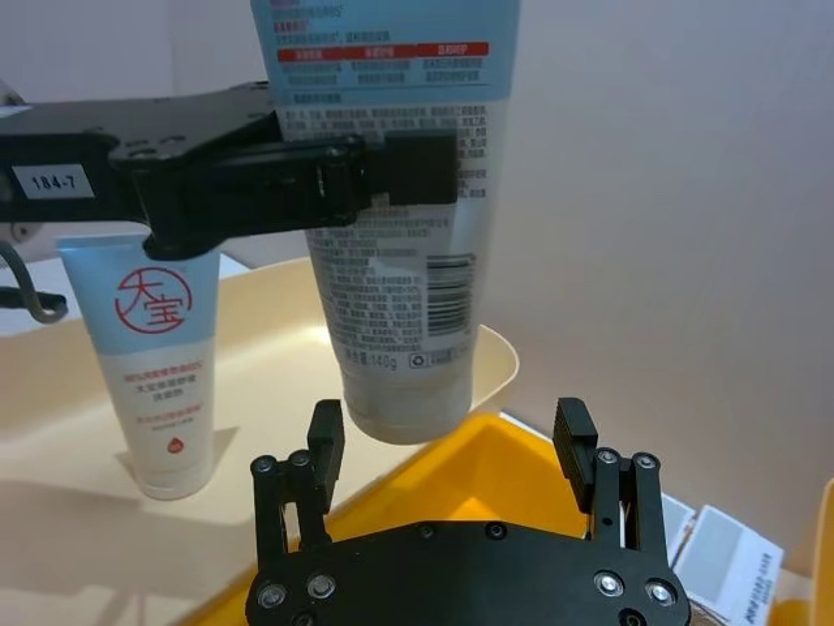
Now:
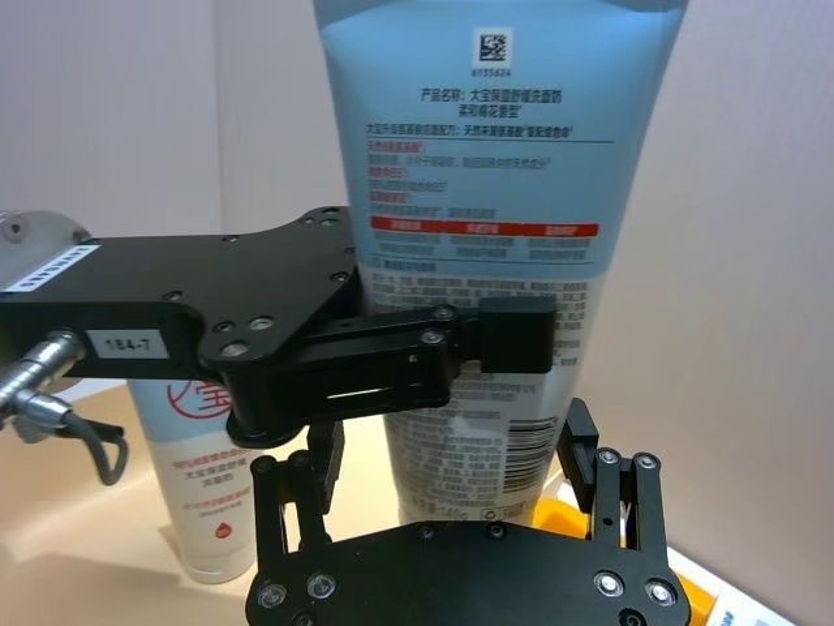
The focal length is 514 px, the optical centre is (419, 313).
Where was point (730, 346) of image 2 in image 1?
[653, 273]
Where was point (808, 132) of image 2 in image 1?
[715, 65]
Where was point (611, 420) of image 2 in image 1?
[552, 353]
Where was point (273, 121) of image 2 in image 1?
[230, 77]
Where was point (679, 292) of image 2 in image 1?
[608, 225]
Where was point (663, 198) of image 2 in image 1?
[593, 135]
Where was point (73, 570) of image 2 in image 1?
[31, 490]
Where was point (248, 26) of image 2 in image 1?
out of view
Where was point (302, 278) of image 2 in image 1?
[205, 123]
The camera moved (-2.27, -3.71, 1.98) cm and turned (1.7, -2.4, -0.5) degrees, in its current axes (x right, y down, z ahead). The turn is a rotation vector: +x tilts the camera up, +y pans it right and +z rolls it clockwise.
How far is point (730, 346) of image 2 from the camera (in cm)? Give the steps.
Same point in image 1: (653, 273)
Lens distortion: small
With the camera's turn undone = (653, 273) rotated by (-1.7, 2.4, 0.5) degrees = (679, 290)
Disparity in y = 290 − 346 = -56 px
Pixels from centre = 290 − 313 = -23 px
Depth = (focal length × move down − pixels from centre × move ahead) ÷ disparity = (514 × (-3.71) − (-23) × 1.98) ÷ (-56) = (-1906.94 − (-45.54)) ÷ (-56) = -1861.4 ÷ (-56) = 33.2 cm
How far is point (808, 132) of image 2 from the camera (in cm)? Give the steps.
Same point in image 1: (715, 65)
Lens distortion: small
With the camera's turn undone = (715, 65) rotated by (-1.7, 2.4, 0.5) degrees = (742, 80)
Disparity in x = 742 − 808 = -66 px
Pixels from centre = 742 − 419 = 323 px
Depth = (focal length × move right − pixels from centre × move ahead) ÷ disparity = (514 × (-2.27) − 323 × 1.98) ÷ (-66) = (-1166.78 − 639.54) ÷ (-66) = -1806.32 ÷ (-66) = 27.4 cm
